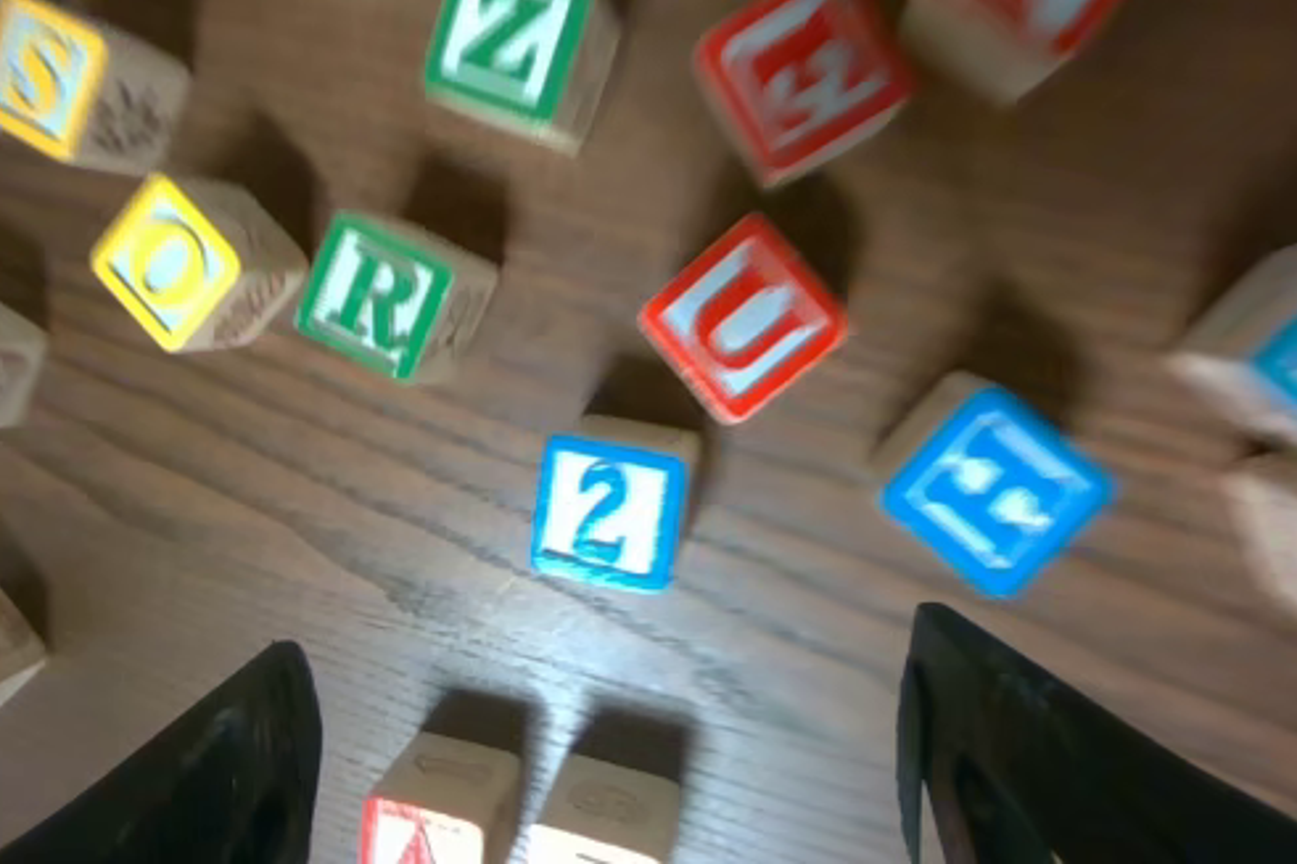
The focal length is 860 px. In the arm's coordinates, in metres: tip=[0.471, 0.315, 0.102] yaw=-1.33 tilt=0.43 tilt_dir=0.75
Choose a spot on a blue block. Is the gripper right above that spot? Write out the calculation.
Blue block: pixel (614, 484)
Spot straight below the gripper: (673, 536)
Offset right in the picture ≈ -0.012 m
Offset up in the picture ≈ 0.010 m
Picture right, in the arm's axes = (cos(yaw), sin(yaw)) = (cos(-1.33), sin(-1.33)) = (0.238, -0.971)
Picture up, in the arm's axes = (-sin(yaw), cos(yaw)) = (0.971, 0.238)
Move = offset right · picture right + offset up · picture up = -0.012 · (0.238, -0.971) + 0.010 · (0.971, 0.238) = (0.007, 0.014) m
Target = tip + move = (0.471, 0.315) + (0.007, 0.014) = (0.478, 0.329) m
Distance to move = √(0.007² + 0.014²) = 0.016 m
Lined up (within 0.02 m)? 0.016 < 0.02, so yes
